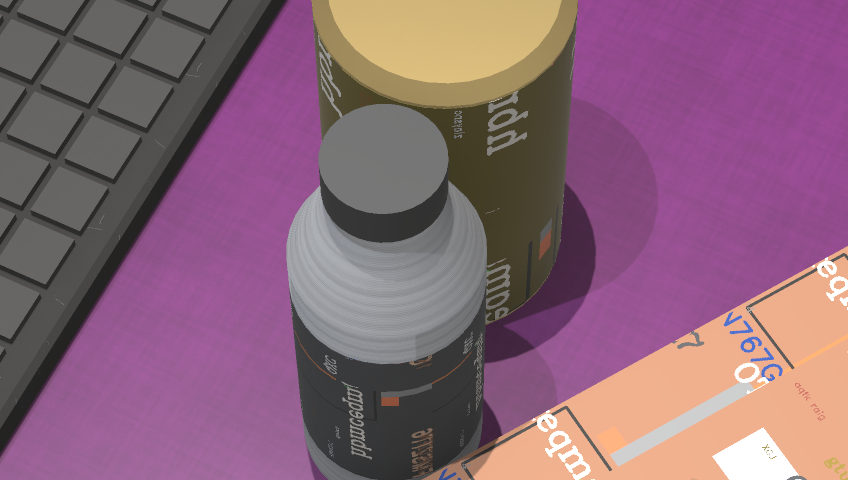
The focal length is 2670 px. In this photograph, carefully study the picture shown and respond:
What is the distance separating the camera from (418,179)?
613 millimetres

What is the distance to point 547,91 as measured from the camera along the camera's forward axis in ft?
2.167

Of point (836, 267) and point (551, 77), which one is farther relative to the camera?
point (836, 267)

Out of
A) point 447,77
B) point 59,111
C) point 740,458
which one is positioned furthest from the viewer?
point 59,111

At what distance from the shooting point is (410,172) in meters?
0.614

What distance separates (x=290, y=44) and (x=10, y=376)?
14.0 cm

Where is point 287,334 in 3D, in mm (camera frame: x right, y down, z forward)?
(-38, 26, 748)

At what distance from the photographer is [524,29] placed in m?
0.651

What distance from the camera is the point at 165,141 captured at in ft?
2.505

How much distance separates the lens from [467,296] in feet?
2.111

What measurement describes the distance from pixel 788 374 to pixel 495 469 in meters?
0.084

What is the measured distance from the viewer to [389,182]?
612 millimetres

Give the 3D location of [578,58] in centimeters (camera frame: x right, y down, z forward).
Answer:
(4.6, -5.4, 79.4)

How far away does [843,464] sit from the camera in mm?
705

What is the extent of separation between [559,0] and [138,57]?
0.546 feet

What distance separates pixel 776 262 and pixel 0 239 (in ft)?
0.717

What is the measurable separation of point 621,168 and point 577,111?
0.076ft

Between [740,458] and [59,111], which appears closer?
[740,458]

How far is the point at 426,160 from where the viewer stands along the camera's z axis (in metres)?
0.615

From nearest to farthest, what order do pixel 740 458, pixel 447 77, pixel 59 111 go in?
pixel 447 77 → pixel 740 458 → pixel 59 111

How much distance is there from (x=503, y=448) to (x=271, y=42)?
0.525ft

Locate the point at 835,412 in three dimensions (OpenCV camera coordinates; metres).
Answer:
(0.110, 0.046, 0.713)

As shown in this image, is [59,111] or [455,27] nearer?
[455,27]
